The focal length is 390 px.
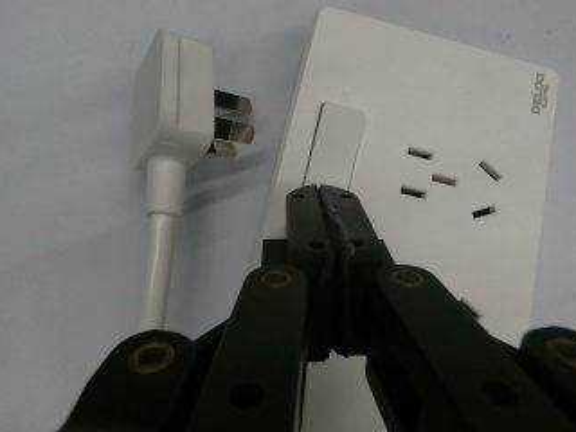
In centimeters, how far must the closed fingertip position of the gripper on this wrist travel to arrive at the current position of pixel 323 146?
2.4

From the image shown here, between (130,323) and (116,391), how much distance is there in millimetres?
84

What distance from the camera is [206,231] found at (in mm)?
137

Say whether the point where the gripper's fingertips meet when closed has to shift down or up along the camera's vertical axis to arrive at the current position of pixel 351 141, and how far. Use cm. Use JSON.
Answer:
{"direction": "up", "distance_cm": 2.5}

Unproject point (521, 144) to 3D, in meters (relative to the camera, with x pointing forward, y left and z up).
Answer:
(0.124, -0.075, 0.023)

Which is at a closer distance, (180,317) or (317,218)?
(317,218)

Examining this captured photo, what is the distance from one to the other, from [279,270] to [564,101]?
5.85 inches

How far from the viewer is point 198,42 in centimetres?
11.5

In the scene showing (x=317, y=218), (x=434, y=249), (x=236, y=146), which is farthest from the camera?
(x=236, y=146)

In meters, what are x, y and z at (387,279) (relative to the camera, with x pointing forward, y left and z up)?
(0.074, -0.019, -0.012)

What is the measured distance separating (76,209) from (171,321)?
0.05 meters

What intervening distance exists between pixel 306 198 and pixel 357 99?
0.04m

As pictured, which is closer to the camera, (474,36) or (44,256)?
(44,256)

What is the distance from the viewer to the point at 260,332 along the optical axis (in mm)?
61

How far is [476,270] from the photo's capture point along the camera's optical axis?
0.12 meters

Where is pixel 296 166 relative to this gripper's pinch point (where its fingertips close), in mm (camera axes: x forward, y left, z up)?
(7, 9, 17)

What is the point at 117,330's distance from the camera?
0.13m

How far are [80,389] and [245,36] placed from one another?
137 mm

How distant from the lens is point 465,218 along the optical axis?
11.9cm

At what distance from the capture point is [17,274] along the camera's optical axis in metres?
0.13

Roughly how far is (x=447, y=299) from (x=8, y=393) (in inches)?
5.41

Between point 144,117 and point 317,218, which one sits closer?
point 317,218

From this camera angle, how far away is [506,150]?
0.12 metres

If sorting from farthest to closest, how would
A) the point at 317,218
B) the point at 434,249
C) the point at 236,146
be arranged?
the point at 236,146 → the point at 434,249 → the point at 317,218

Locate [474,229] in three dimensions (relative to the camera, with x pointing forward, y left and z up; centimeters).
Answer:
(11.9, -5.7, -0.4)

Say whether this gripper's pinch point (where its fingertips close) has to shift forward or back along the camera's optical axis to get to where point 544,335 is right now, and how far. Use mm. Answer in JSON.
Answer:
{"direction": "back", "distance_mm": 51}

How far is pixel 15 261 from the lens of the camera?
0.430 ft
